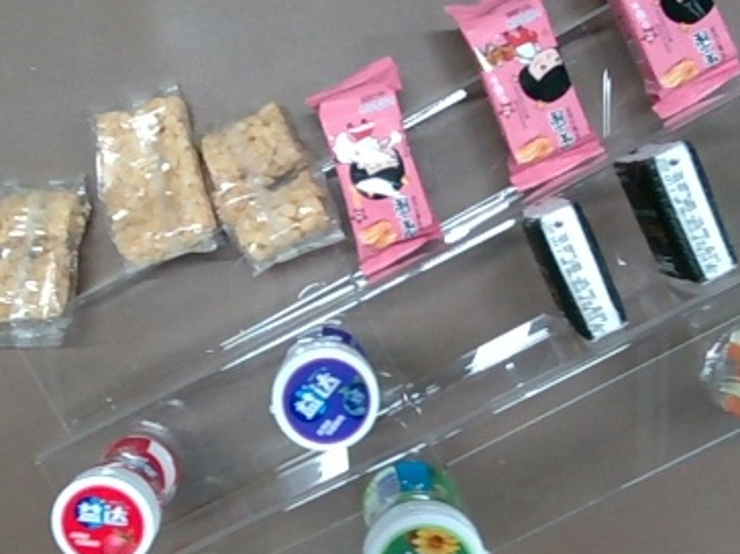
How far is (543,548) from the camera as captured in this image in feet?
1.916

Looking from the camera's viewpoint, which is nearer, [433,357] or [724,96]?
[724,96]

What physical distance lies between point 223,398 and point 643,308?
11.45 inches

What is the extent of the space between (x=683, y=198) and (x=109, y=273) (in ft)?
1.220

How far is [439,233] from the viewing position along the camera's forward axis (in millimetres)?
508

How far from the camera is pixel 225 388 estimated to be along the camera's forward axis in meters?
0.562

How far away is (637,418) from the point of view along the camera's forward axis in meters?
0.578

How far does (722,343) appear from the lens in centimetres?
41.6

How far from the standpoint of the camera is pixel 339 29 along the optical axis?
54.9 cm

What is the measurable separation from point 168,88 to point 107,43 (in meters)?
0.052

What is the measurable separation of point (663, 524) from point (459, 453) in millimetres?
163

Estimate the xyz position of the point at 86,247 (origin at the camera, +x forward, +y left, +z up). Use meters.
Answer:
(0.548, 0.201, 0.021)

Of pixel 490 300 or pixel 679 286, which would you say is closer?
pixel 679 286

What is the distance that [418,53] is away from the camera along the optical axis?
55.2 cm

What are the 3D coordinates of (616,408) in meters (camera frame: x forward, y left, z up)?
(0.577, -0.178, -0.096)

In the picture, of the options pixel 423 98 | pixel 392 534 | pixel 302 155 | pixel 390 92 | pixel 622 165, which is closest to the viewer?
pixel 392 534

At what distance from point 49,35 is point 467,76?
0.288 metres

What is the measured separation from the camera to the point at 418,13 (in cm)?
55.0

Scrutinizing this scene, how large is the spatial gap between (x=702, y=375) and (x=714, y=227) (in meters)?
0.078

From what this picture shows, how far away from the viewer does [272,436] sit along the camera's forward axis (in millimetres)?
566

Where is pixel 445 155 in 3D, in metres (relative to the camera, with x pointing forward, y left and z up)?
(0.558, -0.051, 0.083)

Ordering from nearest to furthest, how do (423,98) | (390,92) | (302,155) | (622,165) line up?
(622,165)
(390,92)
(302,155)
(423,98)

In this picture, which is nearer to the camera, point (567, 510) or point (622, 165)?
point (622, 165)
